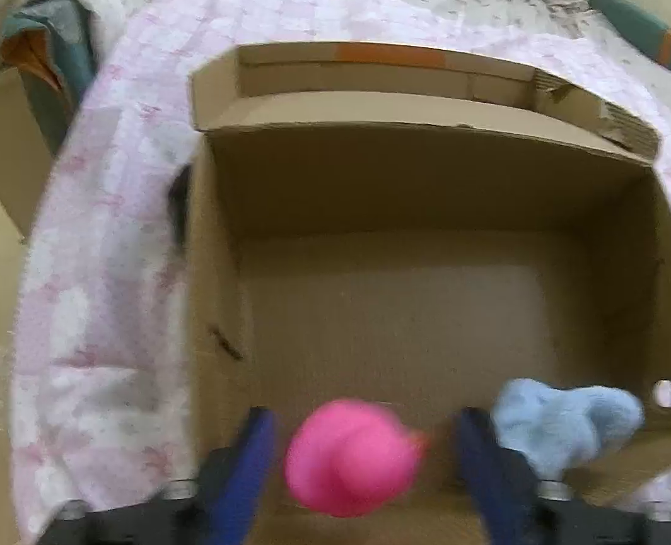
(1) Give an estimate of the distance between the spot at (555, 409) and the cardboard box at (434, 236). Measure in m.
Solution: 0.155 metres
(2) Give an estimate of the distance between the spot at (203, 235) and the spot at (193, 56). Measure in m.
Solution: 0.389 metres
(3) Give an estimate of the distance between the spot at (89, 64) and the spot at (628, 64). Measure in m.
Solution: 1.232 metres
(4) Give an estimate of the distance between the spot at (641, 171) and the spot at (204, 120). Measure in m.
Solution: 0.266 metres
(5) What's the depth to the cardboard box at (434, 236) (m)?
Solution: 0.265 metres
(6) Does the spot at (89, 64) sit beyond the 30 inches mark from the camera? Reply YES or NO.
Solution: NO
